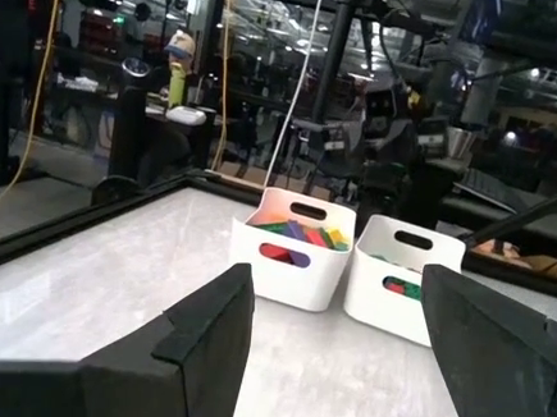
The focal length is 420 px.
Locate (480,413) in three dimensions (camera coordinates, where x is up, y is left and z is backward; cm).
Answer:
(-3.9, -3.8, -7.6)

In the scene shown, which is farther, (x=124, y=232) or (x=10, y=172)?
(x=10, y=172)

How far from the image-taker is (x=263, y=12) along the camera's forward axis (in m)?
3.26

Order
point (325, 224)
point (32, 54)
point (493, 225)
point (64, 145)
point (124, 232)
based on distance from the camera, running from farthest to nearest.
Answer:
1. point (64, 145)
2. point (32, 54)
3. point (493, 225)
4. point (325, 224)
5. point (124, 232)

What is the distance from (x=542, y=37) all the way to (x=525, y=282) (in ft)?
9.23

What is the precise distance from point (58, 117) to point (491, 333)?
4.06 m

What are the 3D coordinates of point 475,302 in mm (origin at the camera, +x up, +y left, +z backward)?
(-18, -38, -78)

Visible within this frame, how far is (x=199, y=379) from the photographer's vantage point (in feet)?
0.22

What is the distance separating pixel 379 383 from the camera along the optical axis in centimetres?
37.8

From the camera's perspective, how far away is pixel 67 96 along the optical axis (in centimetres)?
242.0

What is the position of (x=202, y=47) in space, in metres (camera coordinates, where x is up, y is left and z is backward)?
(1.177, 0.551, -3.059)

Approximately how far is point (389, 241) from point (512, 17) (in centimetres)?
300.1

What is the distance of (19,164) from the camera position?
10.125 feet

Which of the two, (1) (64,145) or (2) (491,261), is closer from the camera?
(2) (491,261)

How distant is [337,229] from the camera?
577 mm

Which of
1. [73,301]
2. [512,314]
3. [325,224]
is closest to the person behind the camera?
[512,314]

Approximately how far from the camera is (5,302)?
375 millimetres

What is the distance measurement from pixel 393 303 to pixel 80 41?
3.92 meters

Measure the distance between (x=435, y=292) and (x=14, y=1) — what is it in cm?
274.3

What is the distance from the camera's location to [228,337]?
82mm

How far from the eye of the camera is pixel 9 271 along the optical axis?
418 millimetres

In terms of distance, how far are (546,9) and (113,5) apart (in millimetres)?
3314

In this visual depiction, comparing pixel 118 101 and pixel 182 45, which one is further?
pixel 182 45
